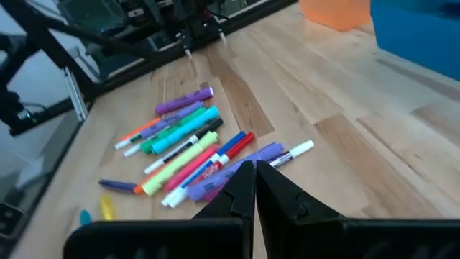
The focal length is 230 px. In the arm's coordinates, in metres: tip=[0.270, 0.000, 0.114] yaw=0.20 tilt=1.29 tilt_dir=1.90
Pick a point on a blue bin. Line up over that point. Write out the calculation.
Blue bin: at (415, 24)
Going straight down, the gripper lands: below the image
Offset right in the image ≈ 0.194 m
Offset up in the image ≈ 0.222 m
Image right, in the arm's axes = (cos(yaw), sin(yaw)) = (cos(0.20), sin(0.20)) = (0.980, 0.199)
Image up, in the arm's axes = (-sin(yaw), cos(yaw)) = (-0.199, 0.980)
Move = offset right · image right + offset up · image up = 0.194 · (0.980, 0.199) + 0.222 · (-0.199, 0.980) = (0.146, 0.256) m
New position = tip + move = (0.270, 0.000) + (0.146, 0.256) = (0.416, 0.256) m
Distance to move = √(0.146² + 0.256²) = 0.295 m
Lined up before moving (within 0.02 m)? 0.295 ≥ 0.02, so no
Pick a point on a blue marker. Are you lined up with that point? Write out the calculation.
Blue marker: at (176, 196)
Going straight down, the gripper lands: below the image
Offset right in the image ≈ -0.138 m
Offset up in the image ≈ 0.098 m
Image right, in the arm's axes = (cos(yaw), sin(yaw)) = (cos(0.20), sin(0.20)) = (0.980, 0.199)
Image up, in the arm's axes = (-sin(yaw), cos(yaw)) = (-0.199, 0.980)
Move = offset right · image right + offset up · image up = -0.138 · (0.980, 0.199) + 0.098 · (-0.199, 0.980) = (-0.155, 0.069) m
New position = tip + move = (0.270, 0.000) + (-0.155, 0.069) = (0.115, 0.069) m
Distance to move = √((-0.155)² + 0.069²) = 0.170 m
Lined up (within 0.02 m)? 0.170 ≥ 0.02, so no
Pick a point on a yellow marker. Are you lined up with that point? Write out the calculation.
Yellow marker: at (155, 183)
Going straight down, the gripper lands: below the image
Offset right in the image ≈ -0.170 m
Offset up in the image ≈ 0.123 m
Image right, in the arm's axes = (cos(yaw), sin(yaw)) = (cos(0.20), sin(0.20)) = (0.980, 0.199)
Image up, in the arm's axes = (-sin(yaw), cos(yaw)) = (-0.199, 0.980)
Move = offset right · image right + offset up · image up = -0.170 · (0.980, 0.199) + 0.123 · (-0.199, 0.980) = (-0.191, 0.087) m
New position = tip + move = (0.270, 0.000) + (-0.191, 0.087) = (0.079, 0.087) m
Distance to move = √((-0.191)² + 0.087²) = 0.210 m
Lined up (within 0.02 m)? 0.210 ≥ 0.02, so no
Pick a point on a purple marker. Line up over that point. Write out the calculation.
Purple marker: at (203, 93)
Going straight down, the gripper lands: below the image
Offset right in the image ≈ -0.116 m
Offset up in the image ≈ 0.311 m
Image right, in the arm's axes = (cos(yaw), sin(yaw)) = (cos(0.20), sin(0.20)) = (0.980, 0.199)
Image up, in the arm's axes = (-sin(yaw), cos(yaw)) = (-0.199, 0.980)
Move = offset right · image right + offset up · image up = -0.116 · (0.980, 0.199) + 0.311 · (-0.199, 0.980) = (-0.176, 0.282) m
New position = tip + move = (0.270, 0.000) + (-0.176, 0.282) = (0.094, 0.282) m
Distance to move = √((-0.176)² + 0.282²) = 0.332 m
Lined up before moving (within 0.02 m)? 0.332 ≥ 0.02, so no
